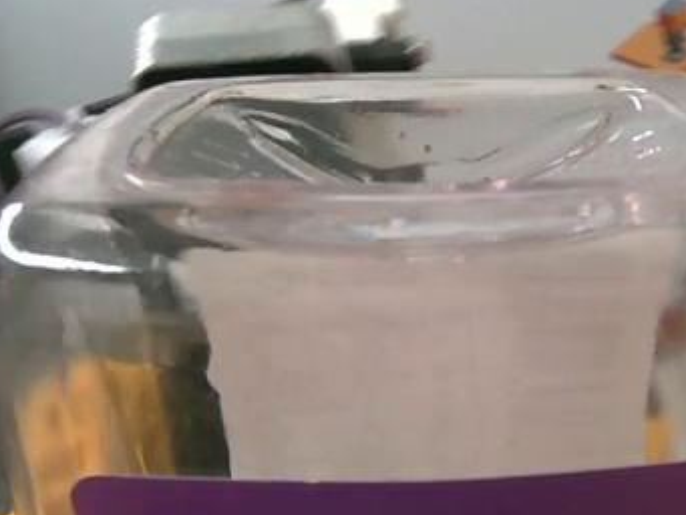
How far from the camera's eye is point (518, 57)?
724 mm

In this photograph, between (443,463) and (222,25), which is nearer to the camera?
(443,463)

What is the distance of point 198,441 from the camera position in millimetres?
64

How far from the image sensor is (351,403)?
6.1cm

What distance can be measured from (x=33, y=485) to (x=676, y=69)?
76.9 centimetres

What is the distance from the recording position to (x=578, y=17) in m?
0.707

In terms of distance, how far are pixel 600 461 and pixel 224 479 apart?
29 mm

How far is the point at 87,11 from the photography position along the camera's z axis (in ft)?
2.329

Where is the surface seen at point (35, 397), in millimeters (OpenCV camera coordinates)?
(-24, 11, 66)

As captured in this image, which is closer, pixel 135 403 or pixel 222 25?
pixel 135 403

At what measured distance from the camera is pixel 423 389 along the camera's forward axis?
0.196 feet

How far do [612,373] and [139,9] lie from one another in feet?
2.341

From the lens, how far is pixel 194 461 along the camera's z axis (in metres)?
0.064

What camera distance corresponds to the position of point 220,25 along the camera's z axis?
0.533 feet

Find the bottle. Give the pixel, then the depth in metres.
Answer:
(433, 455), 0.060 metres

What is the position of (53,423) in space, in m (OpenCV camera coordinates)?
(-0.023, 0.013, 0.066)

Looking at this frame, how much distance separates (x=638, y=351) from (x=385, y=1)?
134 mm
